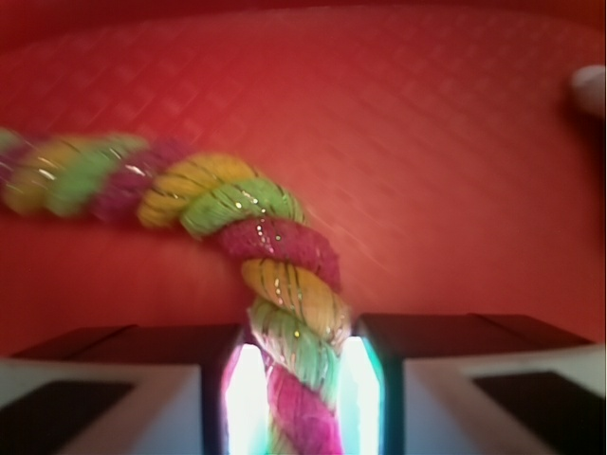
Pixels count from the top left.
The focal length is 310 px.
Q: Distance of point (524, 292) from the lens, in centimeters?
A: 9.5 cm.
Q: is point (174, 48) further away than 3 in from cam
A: Yes.
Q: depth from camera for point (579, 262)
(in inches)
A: 3.8 in.
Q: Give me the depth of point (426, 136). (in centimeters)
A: 10.1 cm.
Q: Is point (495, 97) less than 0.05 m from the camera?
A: No.
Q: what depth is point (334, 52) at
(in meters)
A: 0.103 m.
